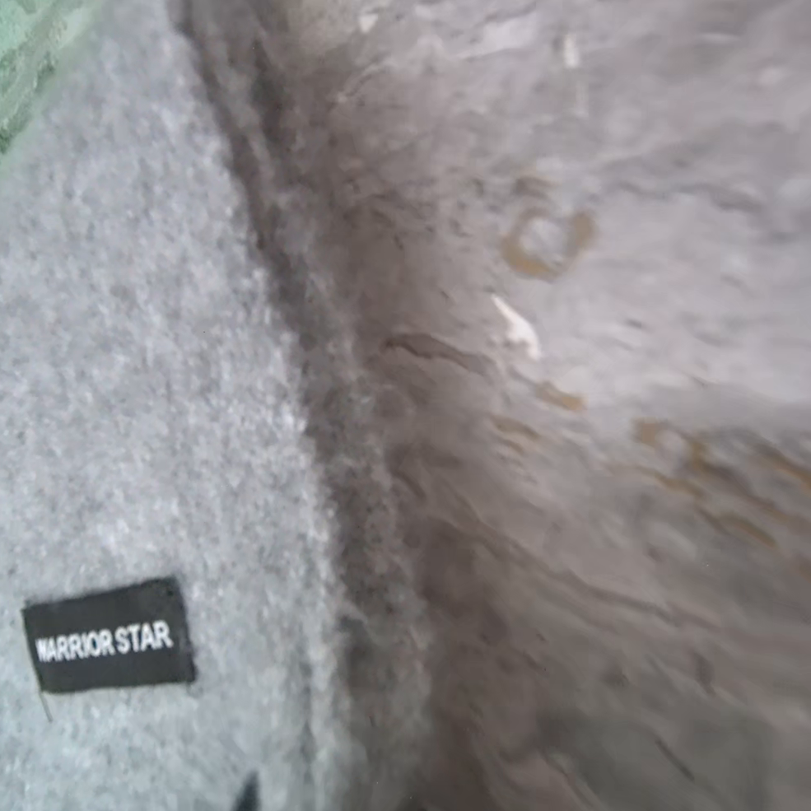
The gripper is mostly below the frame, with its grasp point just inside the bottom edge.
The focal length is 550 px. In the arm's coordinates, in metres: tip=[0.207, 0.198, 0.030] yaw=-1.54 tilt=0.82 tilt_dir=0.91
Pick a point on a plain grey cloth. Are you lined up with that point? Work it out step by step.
Plain grey cloth: pixel (96, 418)
Where the gripper would land, going straight down: (391, 756)
Gap right in the picture ≈ -0.045 m
Gap up in the picture ≈ 0.063 m
Picture right, in the arm's axes = (cos(yaw), sin(yaw)) = (cos(-1.54), sin(-1.54)) = (0.031, -1.000)
Picture up, in the arm's axes = (-sin(yaw), cos(yaw)) = (1.000, 0.031)
Move = gap right × picture right + gap up × picture up = -0.045 × (0.031, -1.000) + 0.063 × (1.000, 0.031) = (0.062, 0.047) m
New position = tip + move = (0.207, 0.198) + (0.062, 0.047) = (0.269, 0.245) m
Distance to move = √(0.062² + 0.047²) = 0.078 m
Lined up (within 0.02 m)? 0.078 ≥ 0.02, so no
